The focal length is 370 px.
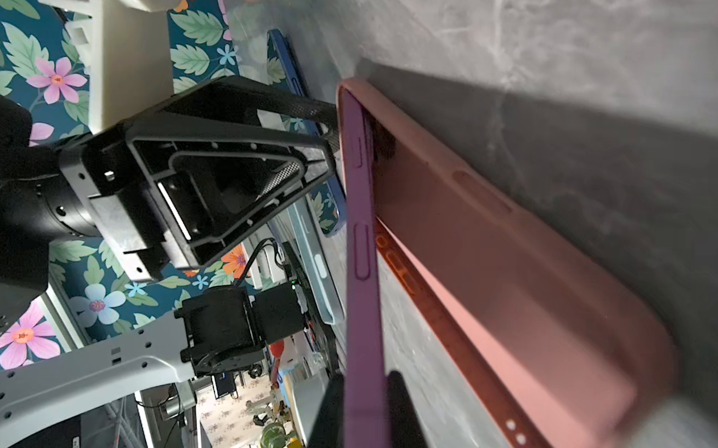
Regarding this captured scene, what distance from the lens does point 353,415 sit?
6.9 centimetres

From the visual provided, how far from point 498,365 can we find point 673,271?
0.06m

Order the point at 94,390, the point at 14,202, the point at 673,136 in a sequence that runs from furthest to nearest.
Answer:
1. the point at 94,390
2. the point at 14,202
3. the point at 673,136

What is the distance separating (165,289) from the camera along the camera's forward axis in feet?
2.56

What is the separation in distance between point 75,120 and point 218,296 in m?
0.41

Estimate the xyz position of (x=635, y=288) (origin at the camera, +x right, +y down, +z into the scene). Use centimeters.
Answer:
(5.5, 1.2, 7.5)

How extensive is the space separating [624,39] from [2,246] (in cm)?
25.9

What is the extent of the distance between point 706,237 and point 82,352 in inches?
20.53

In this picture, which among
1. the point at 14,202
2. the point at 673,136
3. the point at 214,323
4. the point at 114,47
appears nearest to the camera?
the point at 673,136

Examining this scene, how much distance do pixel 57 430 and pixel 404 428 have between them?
0.46m

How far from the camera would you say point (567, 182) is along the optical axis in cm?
8.0

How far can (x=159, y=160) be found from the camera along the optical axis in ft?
0.51

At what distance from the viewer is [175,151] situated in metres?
0.16

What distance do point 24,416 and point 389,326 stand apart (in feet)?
1.24

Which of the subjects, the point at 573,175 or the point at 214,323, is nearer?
the point at 573,175

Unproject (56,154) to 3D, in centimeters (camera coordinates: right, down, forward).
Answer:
(-15.3, -3.4, 18.5)

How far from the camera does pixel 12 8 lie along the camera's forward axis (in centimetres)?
51.6

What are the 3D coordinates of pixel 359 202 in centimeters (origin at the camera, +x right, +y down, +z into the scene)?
(0.1, -0.6, 10.1)

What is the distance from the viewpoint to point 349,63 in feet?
0.53

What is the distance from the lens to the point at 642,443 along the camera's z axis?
3.45 inches

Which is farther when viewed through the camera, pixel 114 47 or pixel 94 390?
pixel 94 390

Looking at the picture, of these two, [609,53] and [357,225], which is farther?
[357,225]

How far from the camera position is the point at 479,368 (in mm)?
117
